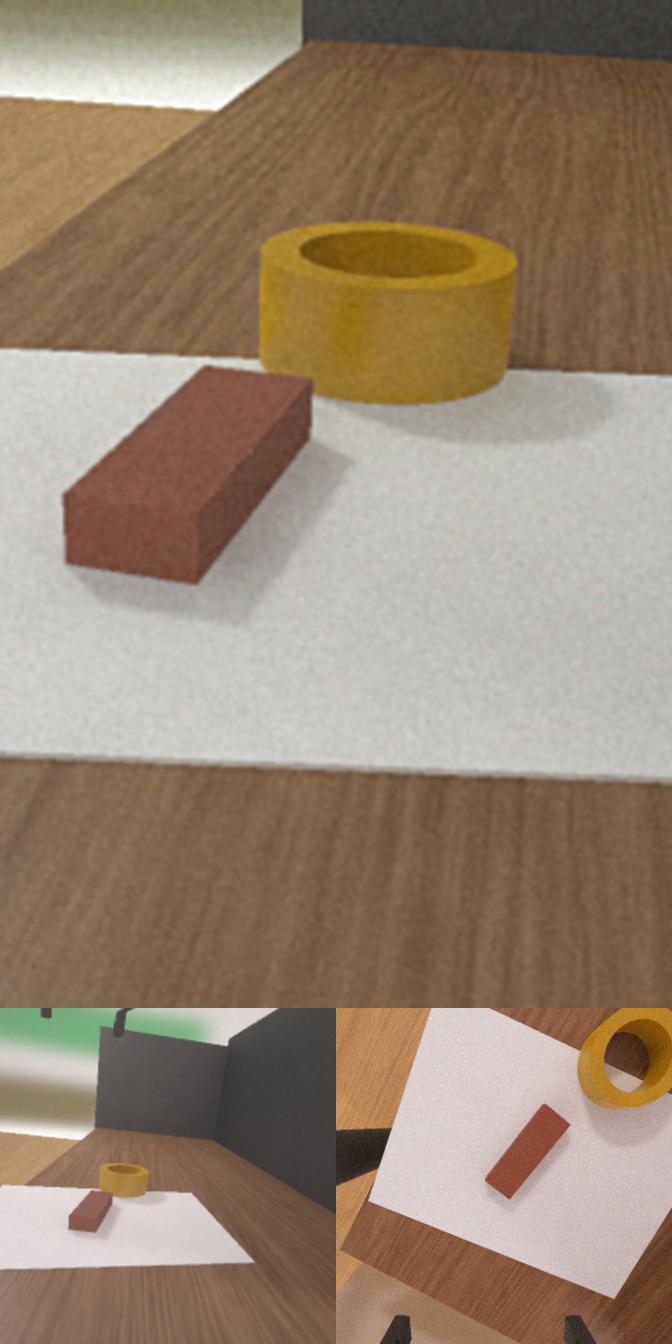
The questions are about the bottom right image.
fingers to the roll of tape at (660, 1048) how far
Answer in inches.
15.0 inches.
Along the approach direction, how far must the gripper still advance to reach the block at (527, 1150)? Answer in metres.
0.259 metres.
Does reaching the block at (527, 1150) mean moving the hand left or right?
Right.
